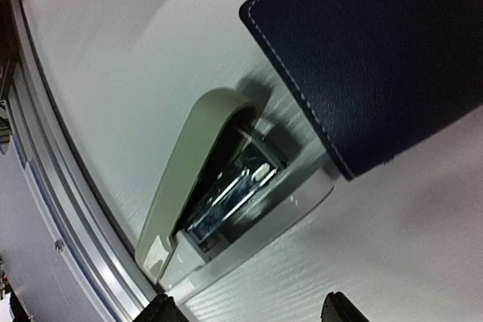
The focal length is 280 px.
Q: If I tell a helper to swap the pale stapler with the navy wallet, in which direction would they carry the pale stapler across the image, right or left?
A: Right
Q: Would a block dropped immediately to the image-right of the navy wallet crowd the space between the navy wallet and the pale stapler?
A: No
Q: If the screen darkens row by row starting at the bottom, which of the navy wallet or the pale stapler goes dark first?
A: The pale stapler
